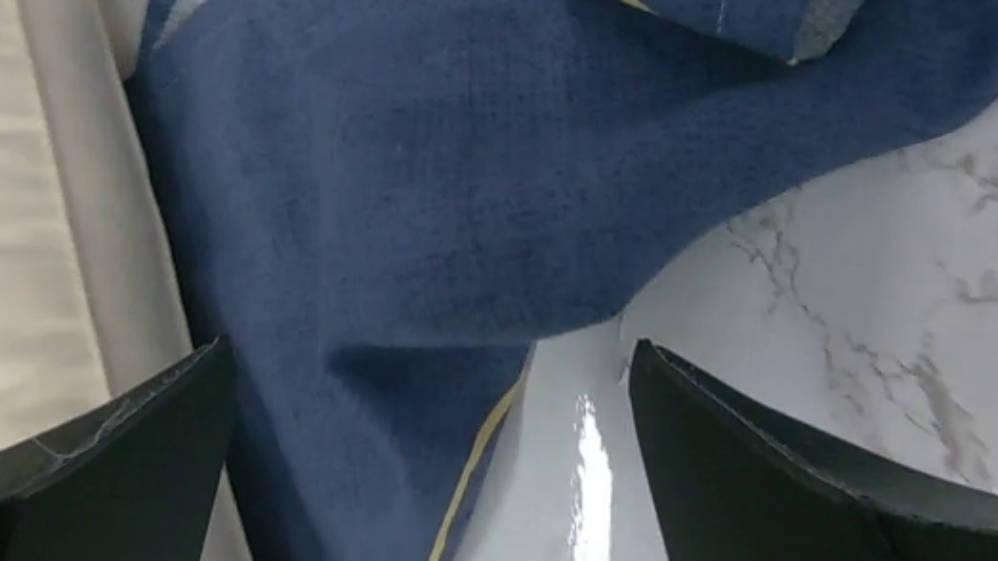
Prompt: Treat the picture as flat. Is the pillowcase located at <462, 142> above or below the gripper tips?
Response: above

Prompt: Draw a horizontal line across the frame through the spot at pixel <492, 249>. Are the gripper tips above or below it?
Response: below

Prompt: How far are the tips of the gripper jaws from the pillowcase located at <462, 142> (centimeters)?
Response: 6.9

